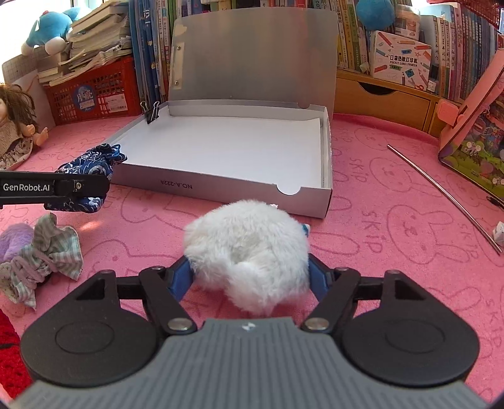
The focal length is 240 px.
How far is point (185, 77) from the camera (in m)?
0.400
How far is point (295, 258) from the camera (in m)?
0.121
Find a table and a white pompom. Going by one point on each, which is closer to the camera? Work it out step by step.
Table: pixel (394, 235), depth ~ 19.1 cm
White pompom: pixel (247, 252), depth ~ 12.4 cm
Comparison: 12.4 < 19.1
Answer: white pompom
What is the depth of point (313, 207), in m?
0.202
